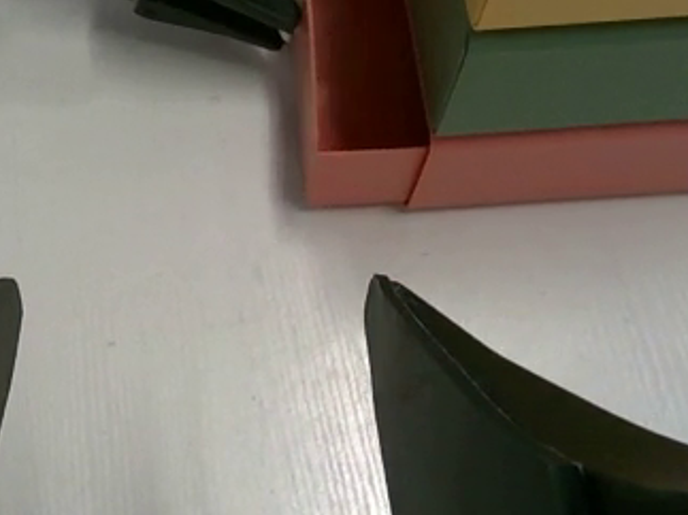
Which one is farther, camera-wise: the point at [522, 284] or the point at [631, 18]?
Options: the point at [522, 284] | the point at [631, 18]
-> the point at [522, 284]
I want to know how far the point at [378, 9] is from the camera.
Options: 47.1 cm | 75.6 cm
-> 47.1 cm
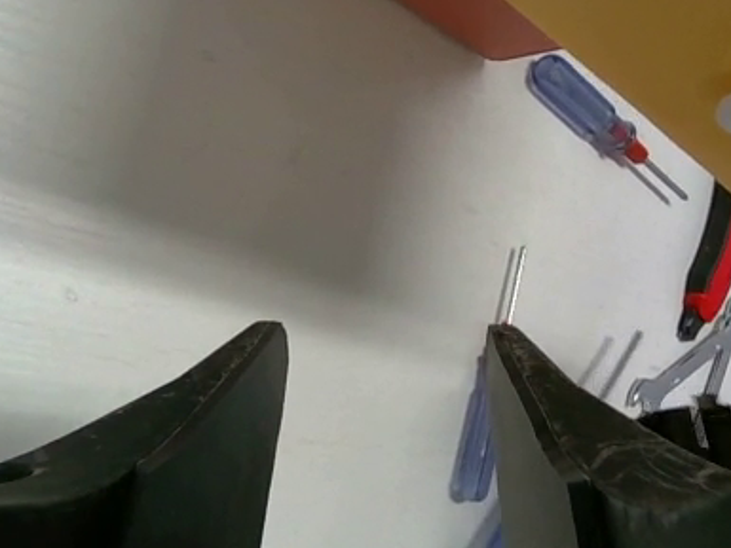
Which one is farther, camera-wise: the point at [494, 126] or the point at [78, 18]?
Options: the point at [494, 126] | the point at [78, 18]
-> the point at [494, 126]
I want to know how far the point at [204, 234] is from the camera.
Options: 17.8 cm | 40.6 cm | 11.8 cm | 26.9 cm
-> 26.9 cm
